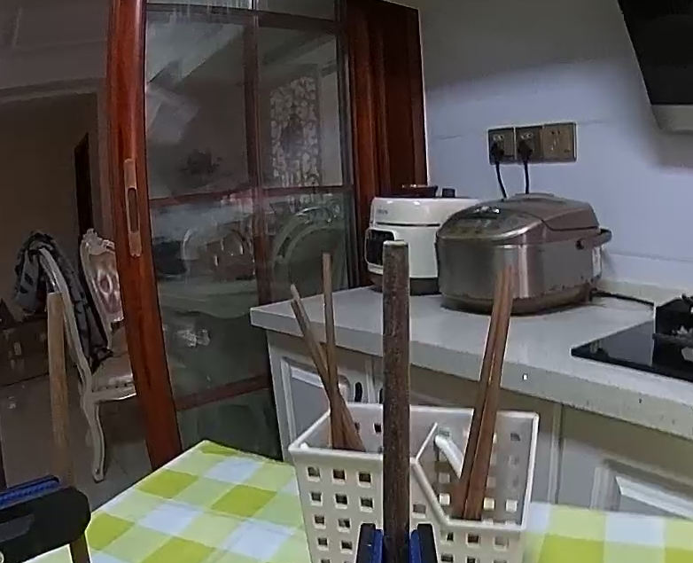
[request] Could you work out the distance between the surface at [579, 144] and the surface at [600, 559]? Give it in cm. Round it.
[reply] That's roughly 102cm.
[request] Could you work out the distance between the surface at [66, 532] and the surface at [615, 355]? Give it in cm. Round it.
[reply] That's roughly 66cm.
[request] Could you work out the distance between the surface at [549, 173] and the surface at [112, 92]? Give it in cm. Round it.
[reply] That's roughly 104cm.
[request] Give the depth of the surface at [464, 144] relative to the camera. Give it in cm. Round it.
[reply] 145cm.
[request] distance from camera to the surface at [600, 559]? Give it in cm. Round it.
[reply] Somewhere near 38cm.
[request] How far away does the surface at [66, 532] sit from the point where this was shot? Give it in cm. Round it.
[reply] Somewhere near 14cm.
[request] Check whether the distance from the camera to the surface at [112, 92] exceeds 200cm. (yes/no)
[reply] No.
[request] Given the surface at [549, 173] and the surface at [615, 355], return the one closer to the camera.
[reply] Going with the surface at [615, 355].
